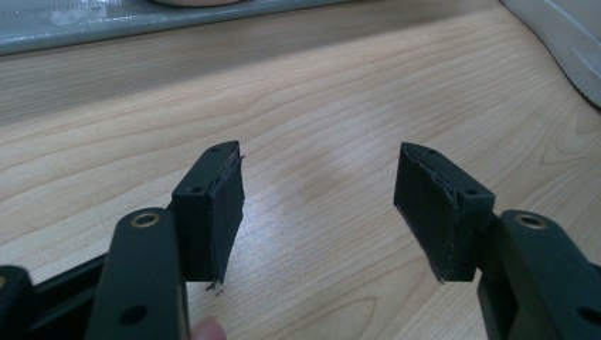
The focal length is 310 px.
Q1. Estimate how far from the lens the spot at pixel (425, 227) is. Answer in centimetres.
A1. 9.3 cm

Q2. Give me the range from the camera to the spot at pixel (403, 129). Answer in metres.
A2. 0.206 m

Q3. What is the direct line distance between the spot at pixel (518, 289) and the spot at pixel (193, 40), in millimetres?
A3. 207 mm

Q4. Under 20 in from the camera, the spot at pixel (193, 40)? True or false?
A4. true

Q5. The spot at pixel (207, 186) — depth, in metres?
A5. 0.079 m

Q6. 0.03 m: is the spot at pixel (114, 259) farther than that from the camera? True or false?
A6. true

